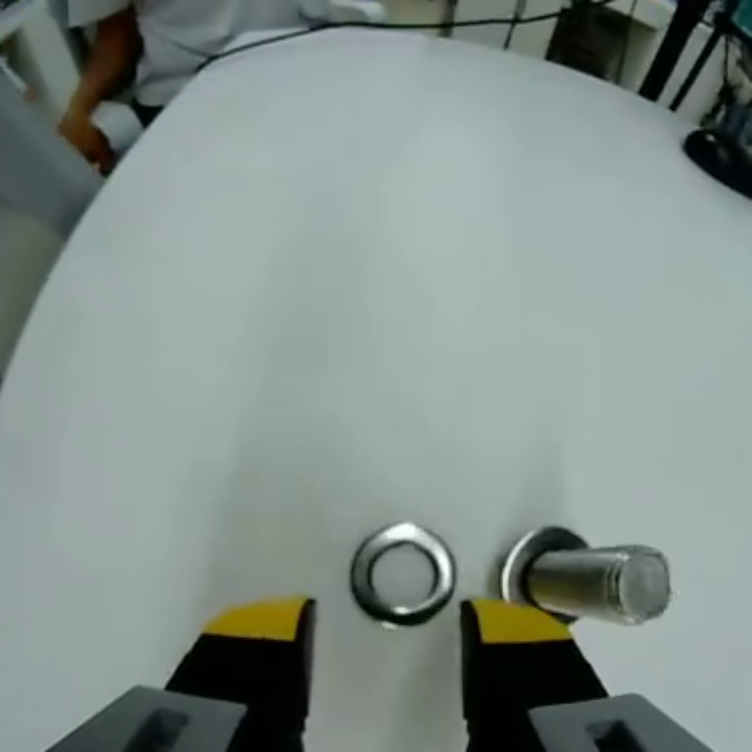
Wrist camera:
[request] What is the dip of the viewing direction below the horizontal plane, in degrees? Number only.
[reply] 66
